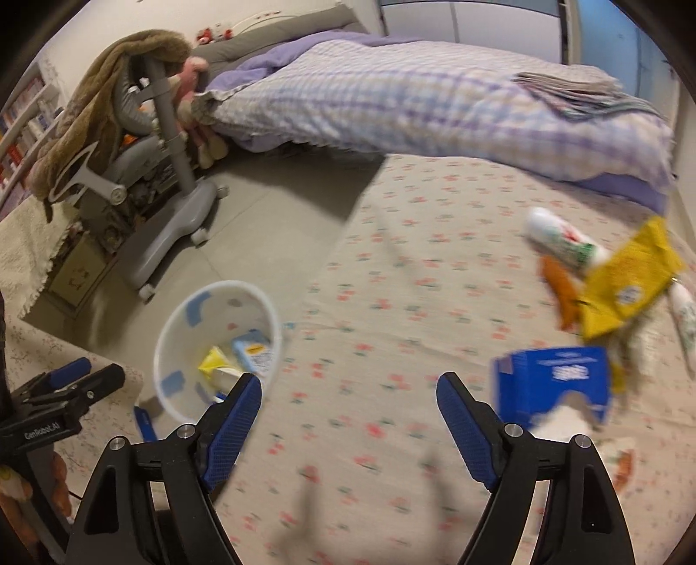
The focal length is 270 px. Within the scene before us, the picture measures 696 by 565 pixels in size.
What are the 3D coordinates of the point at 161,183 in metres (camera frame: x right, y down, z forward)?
(-1.089, -0.713, 1.150)

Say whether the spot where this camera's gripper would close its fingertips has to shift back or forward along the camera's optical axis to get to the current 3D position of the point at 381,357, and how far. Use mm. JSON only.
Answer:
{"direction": "forward", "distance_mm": 85}

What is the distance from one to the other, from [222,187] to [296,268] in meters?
0.71

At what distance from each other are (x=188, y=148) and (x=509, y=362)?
1727mm

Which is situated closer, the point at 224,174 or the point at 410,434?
the point at 410,434

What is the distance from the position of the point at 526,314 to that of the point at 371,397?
152 millimetres

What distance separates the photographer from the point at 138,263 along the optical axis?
0.81 meters

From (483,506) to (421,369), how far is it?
0.12m

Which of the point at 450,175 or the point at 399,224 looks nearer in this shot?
the point at 399,224

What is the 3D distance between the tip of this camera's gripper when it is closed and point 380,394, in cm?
7.8

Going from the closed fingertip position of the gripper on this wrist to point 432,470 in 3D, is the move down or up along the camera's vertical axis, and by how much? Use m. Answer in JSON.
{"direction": "down", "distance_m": 0.079}

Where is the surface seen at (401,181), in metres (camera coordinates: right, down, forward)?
(0.071, -0.173, 0.340)

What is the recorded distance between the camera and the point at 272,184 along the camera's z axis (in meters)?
1.01

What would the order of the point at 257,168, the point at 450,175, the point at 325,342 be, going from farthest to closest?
the point at 257,168
the point at 450,175
the point at 325,342

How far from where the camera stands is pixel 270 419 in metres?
0.21

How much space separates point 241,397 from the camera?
0.287 ft

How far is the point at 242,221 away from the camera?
92.2 cm

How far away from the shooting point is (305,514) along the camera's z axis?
6.18 inches

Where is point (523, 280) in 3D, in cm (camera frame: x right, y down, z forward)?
(16.5, -2.5, 21.7)

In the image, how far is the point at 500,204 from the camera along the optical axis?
0.27m

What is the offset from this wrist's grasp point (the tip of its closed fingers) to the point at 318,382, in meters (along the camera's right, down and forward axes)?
(-0.028, 0.028, 0.091)

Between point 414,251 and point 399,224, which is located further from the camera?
point 399,224

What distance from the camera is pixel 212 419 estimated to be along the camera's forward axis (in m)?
0.07

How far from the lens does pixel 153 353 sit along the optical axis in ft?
2.26

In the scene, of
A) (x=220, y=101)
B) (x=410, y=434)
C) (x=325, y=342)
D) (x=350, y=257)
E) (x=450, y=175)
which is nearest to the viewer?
(x=410, y=434)

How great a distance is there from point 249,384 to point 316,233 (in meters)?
0.74

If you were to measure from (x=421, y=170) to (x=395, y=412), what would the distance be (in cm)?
32.6
